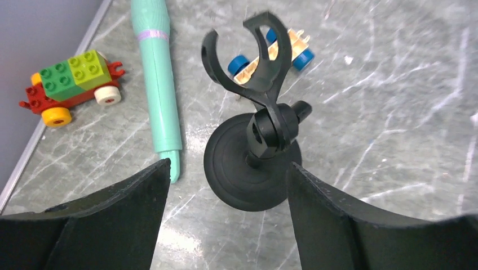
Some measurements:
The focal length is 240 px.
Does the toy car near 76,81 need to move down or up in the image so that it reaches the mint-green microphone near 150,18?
Up.
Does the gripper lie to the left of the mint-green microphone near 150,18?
No.
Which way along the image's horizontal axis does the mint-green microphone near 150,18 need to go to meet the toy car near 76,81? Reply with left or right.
Left.
